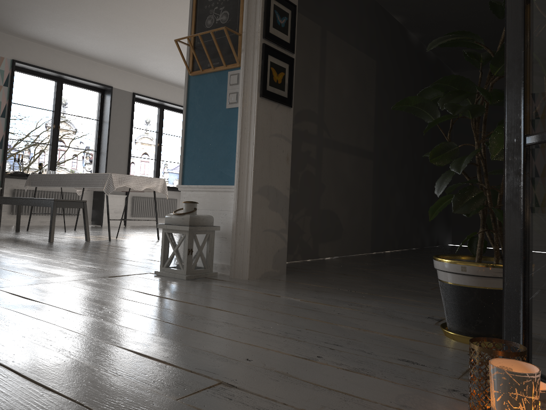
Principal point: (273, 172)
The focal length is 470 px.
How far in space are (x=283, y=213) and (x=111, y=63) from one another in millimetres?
6608

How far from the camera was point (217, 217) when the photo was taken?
321 centimetres

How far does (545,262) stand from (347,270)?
8.66 feet

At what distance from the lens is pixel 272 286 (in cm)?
275

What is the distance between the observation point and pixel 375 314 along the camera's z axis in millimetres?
2130

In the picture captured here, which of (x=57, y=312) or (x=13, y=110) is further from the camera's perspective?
(x=13, y=110)

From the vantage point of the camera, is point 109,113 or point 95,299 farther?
point 109,113

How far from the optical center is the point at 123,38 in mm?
7358

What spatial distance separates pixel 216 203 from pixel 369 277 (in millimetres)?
1211

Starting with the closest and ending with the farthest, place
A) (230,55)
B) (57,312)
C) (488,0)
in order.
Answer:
1. (57,312)
2. (230,55)
3. (488,0)

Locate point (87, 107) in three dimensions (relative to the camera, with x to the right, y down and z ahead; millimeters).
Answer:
(-16756, -5868, 42538)

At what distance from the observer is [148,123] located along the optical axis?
48067 millimetres

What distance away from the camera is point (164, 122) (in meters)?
49.7

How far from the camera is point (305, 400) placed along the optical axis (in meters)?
1.12

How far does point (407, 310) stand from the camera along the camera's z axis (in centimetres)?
223

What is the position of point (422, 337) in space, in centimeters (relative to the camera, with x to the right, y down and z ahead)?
(55, 61, 175)

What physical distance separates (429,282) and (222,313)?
1798 mm

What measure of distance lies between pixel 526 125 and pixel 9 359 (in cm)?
154

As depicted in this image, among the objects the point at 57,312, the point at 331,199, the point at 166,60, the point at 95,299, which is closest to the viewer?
the point at 57,312

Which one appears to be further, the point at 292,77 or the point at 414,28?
the point at 414,28

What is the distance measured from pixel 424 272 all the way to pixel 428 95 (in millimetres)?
2023

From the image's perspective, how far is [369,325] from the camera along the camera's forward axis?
6.26 ft

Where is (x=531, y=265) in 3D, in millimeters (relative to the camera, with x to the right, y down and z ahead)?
(658, 236, 1200)
